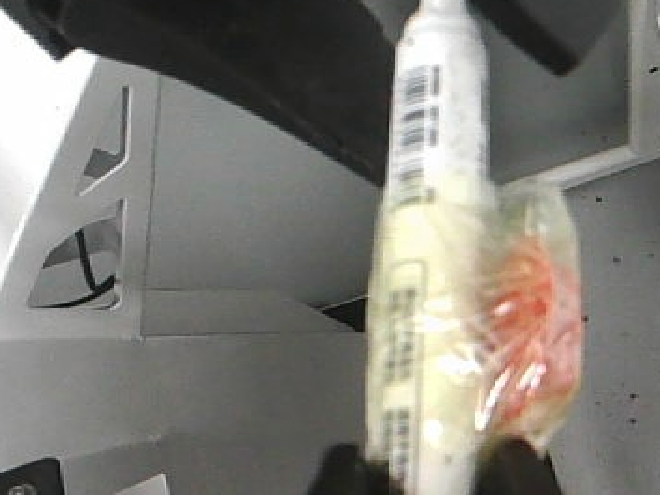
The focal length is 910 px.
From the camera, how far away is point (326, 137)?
0.166 m

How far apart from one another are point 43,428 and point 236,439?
0.166m

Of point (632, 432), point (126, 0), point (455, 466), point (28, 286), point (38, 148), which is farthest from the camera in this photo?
point (632, 432)

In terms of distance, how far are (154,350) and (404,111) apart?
0.479 metres

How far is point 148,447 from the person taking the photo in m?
0.500

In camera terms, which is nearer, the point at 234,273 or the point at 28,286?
the point at 28,286

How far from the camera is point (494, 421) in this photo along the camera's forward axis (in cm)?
10.8

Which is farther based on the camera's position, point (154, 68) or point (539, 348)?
point (154, 68)

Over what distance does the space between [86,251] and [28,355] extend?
6.1 cm

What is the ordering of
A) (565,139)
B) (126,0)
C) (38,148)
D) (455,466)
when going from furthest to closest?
(565,139), (38,148), (126,0), (455,466)

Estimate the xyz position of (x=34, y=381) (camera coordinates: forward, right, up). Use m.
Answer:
(0.493, -0.150, -0.069)

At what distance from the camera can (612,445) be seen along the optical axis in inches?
40.37

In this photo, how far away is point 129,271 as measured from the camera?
1.721 ft

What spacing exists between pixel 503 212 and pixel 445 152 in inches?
0.46

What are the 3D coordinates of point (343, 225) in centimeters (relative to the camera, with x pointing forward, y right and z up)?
(120.7, 1.7, 2.9)

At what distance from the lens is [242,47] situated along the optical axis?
165 millimetres

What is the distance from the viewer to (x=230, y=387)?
25.32 inches

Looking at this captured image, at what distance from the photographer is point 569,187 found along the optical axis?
44.27 inches

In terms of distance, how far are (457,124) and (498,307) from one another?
0.095 ft

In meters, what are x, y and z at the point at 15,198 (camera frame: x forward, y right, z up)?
(0.443, -0.143, 0.022)

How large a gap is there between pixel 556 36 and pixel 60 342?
0.435 meters

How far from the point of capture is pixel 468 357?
0.110 metres

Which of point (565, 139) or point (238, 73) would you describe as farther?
point (565, 139)
